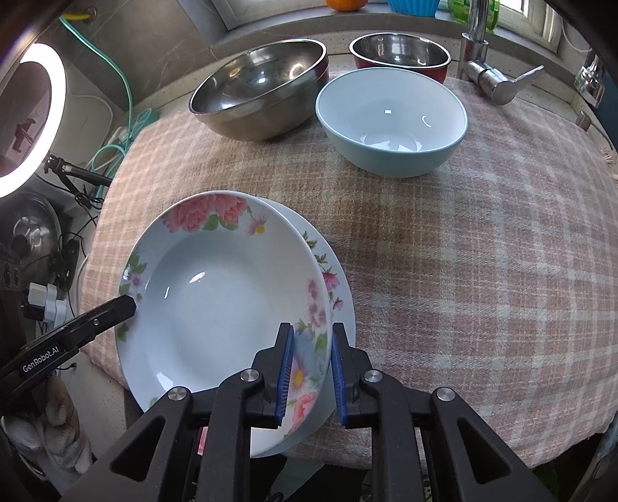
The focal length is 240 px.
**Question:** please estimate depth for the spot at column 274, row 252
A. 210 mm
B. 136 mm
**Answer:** B. 136 mm

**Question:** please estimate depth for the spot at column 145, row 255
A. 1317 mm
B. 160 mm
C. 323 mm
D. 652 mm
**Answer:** B. 160 mm

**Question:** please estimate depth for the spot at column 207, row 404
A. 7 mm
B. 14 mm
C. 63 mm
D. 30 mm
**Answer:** C. 63 mm

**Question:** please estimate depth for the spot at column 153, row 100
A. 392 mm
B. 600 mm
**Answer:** A. 392 mm

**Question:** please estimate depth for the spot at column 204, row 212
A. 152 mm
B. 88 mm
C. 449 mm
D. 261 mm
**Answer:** A. 152 mm

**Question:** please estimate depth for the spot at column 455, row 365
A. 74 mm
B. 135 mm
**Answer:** B. 135 mm

